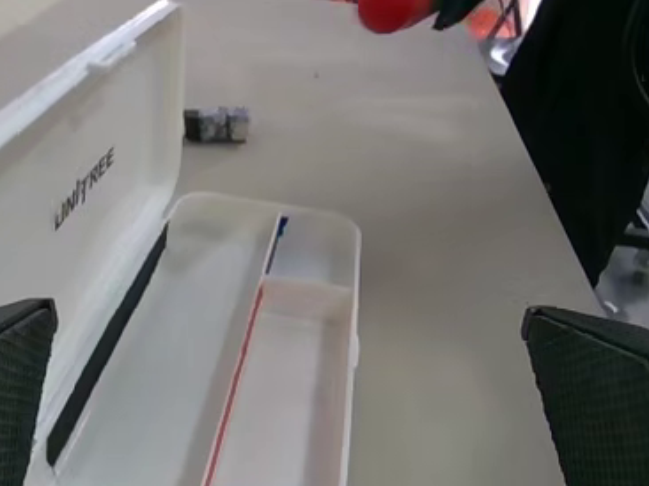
1. Looking at this photo, what's the depth of the small grey cylinder seen at x=218, y=123?
A: 272.5 centimeters
B: 41.4 centimeters
C: 145.4 centimeters
D: 77.6 centimeters
B
2. Looking at this photo, what's the depth of the spot at x=224, y=378?
A: 47.0 centimeters
B: 23.7 centimeters
B
3. Looking at this photo, what's the depth of the spot at x=568, y=284?
A: 3.3 centimeters
B: 15.4 centimeters
C: 33.4 centimeters
D: 7.1 centimeters
C
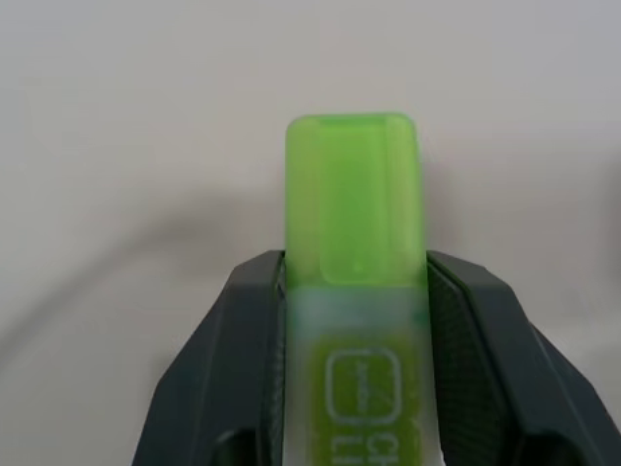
4. Looking at this photo, what's the depth of the highlighter seen at x=354, y=293?
A: 14.7 centimeters
B: 8.8 centimeters
B
5. Looking at this photo, what's the depth of the spot at x=437, y=402?
A: 4.8 centimeters
B: 8.2 centimeters
B
6. Looking at this photo, what's the depth of the spot at x=475, y=302?
A: 4.7 centimeters
B: 18.8 centimeters
C: 7.4 centimeters
D: 11.8 centimeters
C
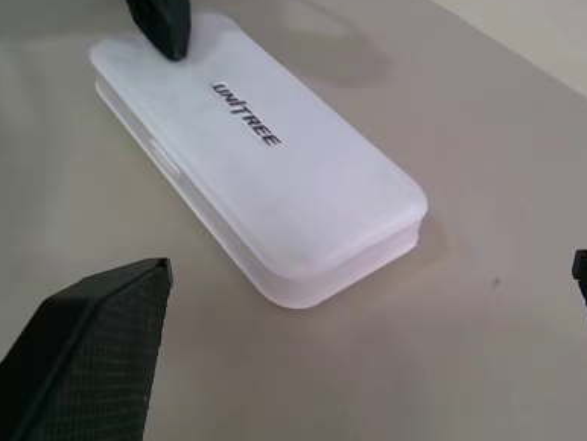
7. Looking at this photo, what's the depth of the spot at x=355, y=271?
A: 15.1 centimeters
B: 5.3 centimeters
C: 9.0 centimeters
D: 25.6 centimeters
D
8. Looking at this photo, what's the depth of the spot at x=333, y=327?
A: 40.9 centimeters
B: 24.3 centimeters
C: 68.9 centimeters
B
9. Looking at this photo, what's the depth of the spot at x=330, y=280?
A: 15.2 centimeters
B: 24.8 centimeters
B
